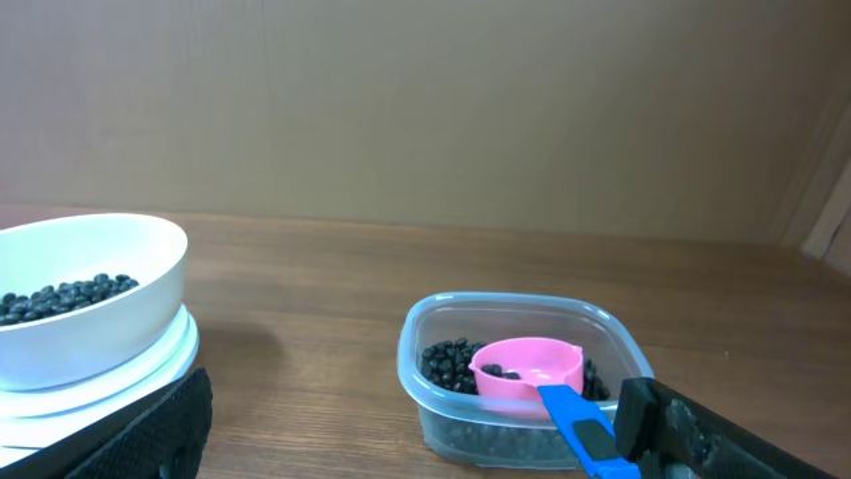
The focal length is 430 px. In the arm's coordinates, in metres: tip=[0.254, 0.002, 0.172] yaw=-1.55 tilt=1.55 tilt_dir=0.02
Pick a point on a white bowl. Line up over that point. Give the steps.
White bowl: at (60, 347)
Spot straight below the gripper: below the picture
Offset right in the picture: about -0.210 m
Offset up in the picture: about 0.129 m
Picture right, in the arm's axes = (cos(yaw), sin(yaw)) = (cos(-1.55), sin(-1.55)) = (0.021, -1.000)
Picture up, in the arm's axes = (-sin(yaw), cos(yaw)) = (1.000, 0.021)
Move = offset right * picture right + offset up * picture up = -0.210 * (0.021, -1.000) + 0.129 * (1.000, 0.021) = (0.125, 0.213) m
Target = tip + move = (0.254, 0.002) + (0.125, 0.213) = (0.379, 0.215) m
Distance to move = sqrt(0.125^2 + 0.213^2) = 0.247 m
Already lined up (within 0.02 m)? 0.247 >= 0.02, so no
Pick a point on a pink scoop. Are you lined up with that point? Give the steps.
Pink scoop: at (541, 358)
Spot straight below the gripper: below the picture
Offset right in the picture: about 0.097 m
Offset up in the picture: about 0.182 m
Picture right, in the arm's axes = (cos(yaw), sin(yaw)) = (cos(-1.55), sin(-1.55)) = (0.021, -1.000)
Picture up, in the arm's axes = (-sin(yaw), cos(yaw)) = (1.000, 0.021)
Move = offset right * picture right + offset up * picture up = 0.097 * (0.021, -1.000) + 0.182 * (1.000, 0.021) = (0.184, -0.093) m
Target = tip + move = (0.254, 0.002) + (0.184, -0.093) = (0.438, -0.091) m
Distance to move = sqrt(0.184^2 + (-0.093)^2) = 0.206 m
Lined up (within 0.02 m)? 0.206 >= 0.02, so no
